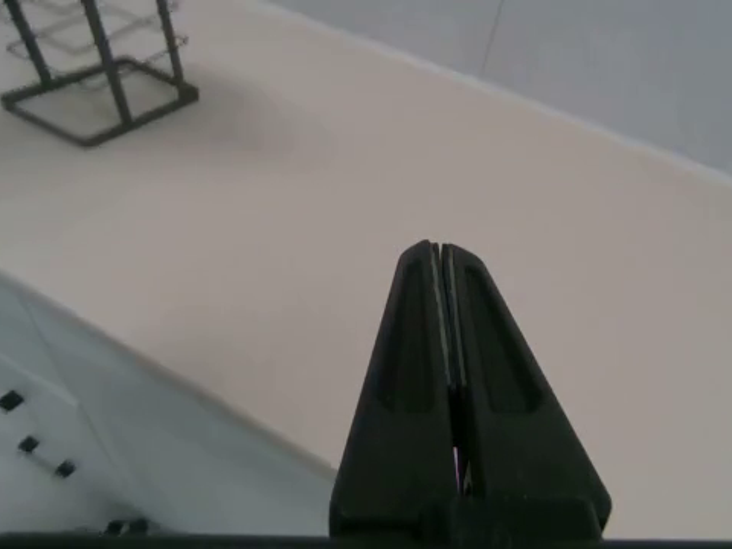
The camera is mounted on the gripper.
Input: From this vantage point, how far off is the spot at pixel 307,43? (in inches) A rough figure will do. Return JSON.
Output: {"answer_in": 25}
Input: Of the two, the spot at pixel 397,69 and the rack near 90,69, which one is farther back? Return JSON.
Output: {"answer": "spot at pixel 397,69"}
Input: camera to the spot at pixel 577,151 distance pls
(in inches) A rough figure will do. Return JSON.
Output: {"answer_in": 21}
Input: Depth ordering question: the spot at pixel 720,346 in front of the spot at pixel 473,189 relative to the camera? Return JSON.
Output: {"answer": true}
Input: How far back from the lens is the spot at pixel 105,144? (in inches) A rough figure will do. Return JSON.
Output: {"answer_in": 18}
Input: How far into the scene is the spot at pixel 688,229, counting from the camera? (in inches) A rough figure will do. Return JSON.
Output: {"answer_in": 18}
